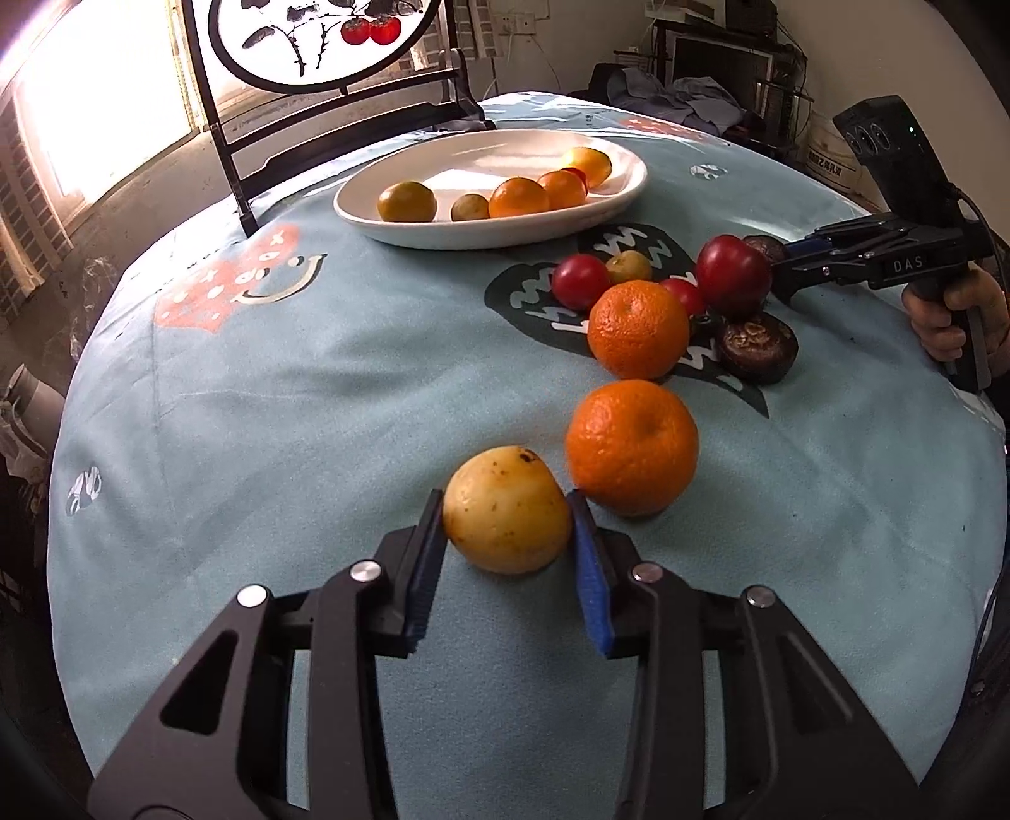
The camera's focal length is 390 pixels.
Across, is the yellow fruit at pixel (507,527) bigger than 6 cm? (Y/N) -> N
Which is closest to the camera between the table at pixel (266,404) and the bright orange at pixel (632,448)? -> the bright orange
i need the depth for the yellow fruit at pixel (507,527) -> 0.099 m
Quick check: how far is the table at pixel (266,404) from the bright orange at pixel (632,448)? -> 0.169 m
